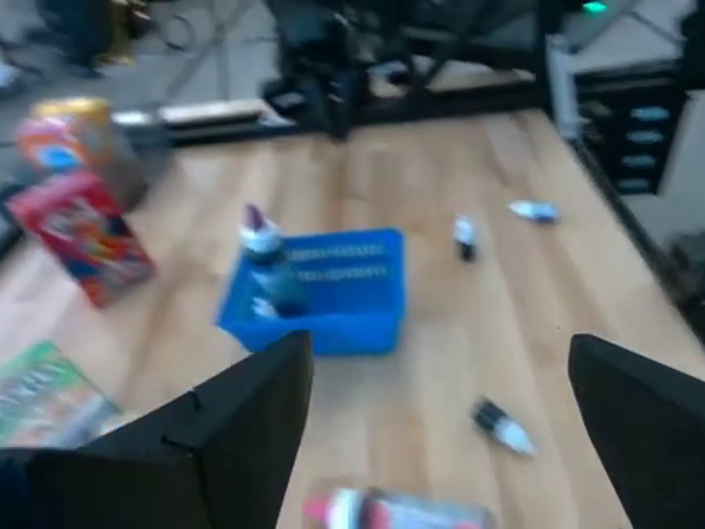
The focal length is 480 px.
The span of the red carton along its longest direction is thirteen centimetres.
